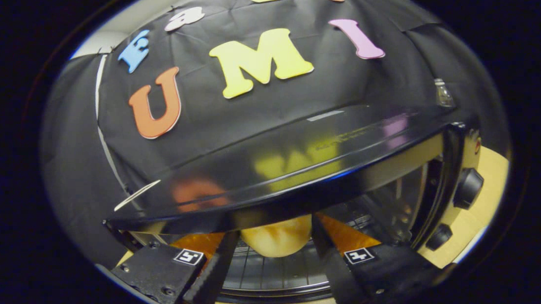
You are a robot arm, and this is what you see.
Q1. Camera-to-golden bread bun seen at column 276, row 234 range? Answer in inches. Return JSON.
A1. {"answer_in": 4.3}

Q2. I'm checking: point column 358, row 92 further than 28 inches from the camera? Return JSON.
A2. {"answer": false}

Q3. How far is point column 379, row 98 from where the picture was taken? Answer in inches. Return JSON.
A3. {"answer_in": 19.1}

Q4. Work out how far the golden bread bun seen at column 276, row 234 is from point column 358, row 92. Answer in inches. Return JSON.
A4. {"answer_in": 23.6}

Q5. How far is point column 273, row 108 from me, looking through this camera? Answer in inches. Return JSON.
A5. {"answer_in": 20.6}

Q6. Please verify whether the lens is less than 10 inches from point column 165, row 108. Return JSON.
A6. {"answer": false}

